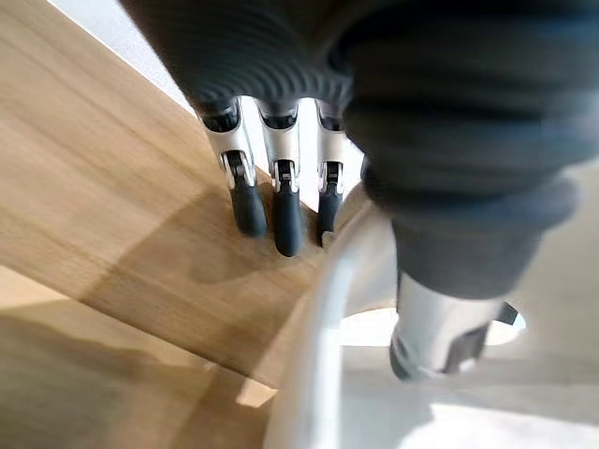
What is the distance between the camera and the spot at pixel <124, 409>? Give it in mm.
105mm
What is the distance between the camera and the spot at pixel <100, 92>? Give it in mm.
104mm
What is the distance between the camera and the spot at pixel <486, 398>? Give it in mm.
118mm
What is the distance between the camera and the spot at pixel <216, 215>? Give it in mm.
127mm
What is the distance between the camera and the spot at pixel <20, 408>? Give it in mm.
89mm
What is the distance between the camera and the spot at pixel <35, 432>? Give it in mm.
90mm
